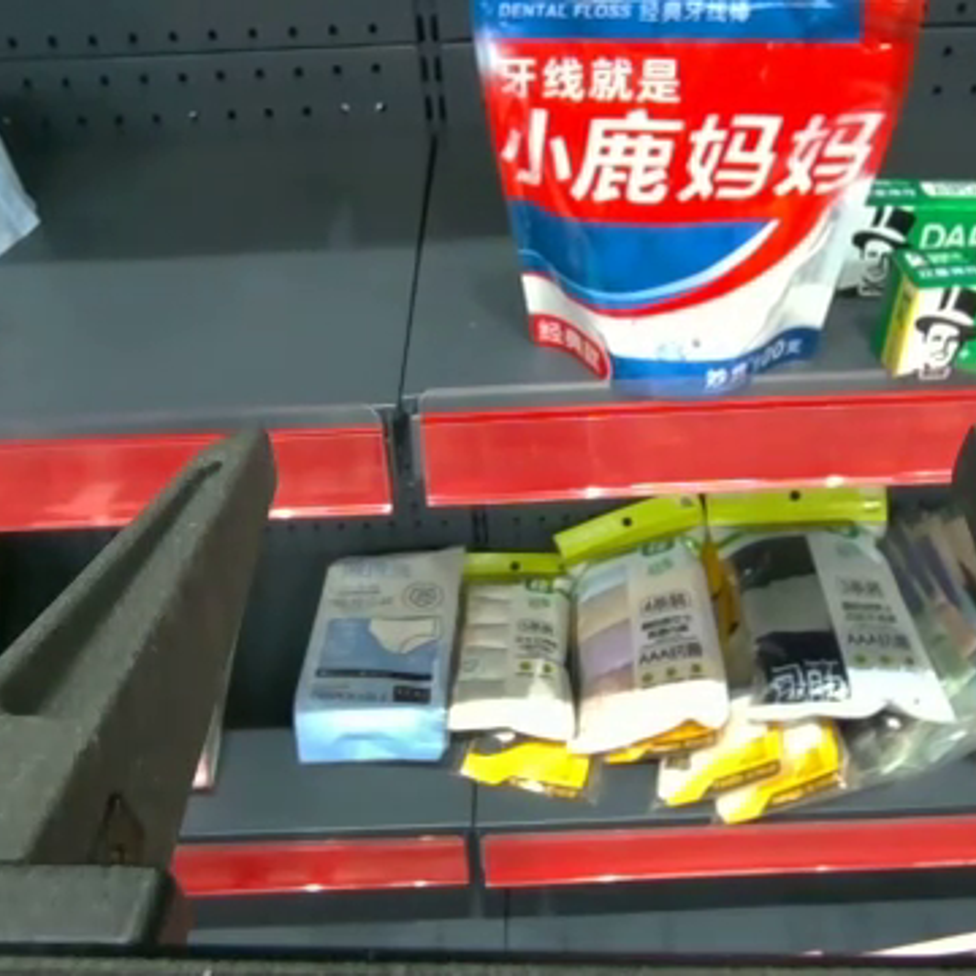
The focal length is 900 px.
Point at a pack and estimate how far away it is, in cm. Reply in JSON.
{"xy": [692, 117], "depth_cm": 30.2}
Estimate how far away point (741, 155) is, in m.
0.310
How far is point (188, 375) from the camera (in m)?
0.397
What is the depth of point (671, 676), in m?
0.685
